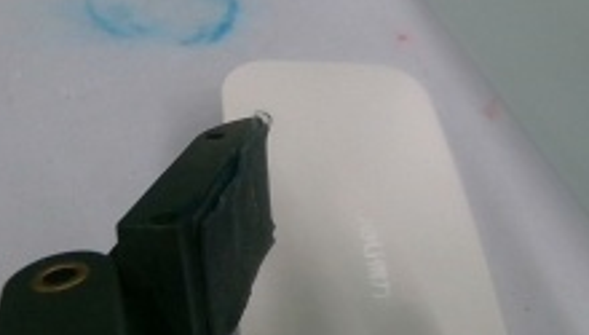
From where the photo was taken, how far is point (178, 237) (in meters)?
0.071

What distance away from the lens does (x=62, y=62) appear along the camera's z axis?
0.186 m

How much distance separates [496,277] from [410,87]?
7.2 cm

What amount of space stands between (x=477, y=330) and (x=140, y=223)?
117 mm

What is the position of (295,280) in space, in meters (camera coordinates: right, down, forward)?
(0.001, 0.029, 0.155)

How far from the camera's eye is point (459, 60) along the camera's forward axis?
0.705 ft

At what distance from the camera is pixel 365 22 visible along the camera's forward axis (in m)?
0.218

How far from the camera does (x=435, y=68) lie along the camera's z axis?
211 mm

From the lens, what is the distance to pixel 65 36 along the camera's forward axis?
0.192 m

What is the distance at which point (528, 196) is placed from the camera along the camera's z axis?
7.34 inches

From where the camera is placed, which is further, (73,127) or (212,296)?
(73,127)

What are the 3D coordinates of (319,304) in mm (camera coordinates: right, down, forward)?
(7, 35, 153)

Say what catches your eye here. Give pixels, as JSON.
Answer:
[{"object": "white eraser", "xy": [365, 277]}]

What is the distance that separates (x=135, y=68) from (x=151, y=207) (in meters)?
0.123

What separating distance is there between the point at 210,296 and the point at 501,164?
14.2cm

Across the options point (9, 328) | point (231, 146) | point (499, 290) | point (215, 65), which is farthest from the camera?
point (215, 65)

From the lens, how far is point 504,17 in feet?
0.659

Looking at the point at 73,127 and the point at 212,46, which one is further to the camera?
the point at 212,46
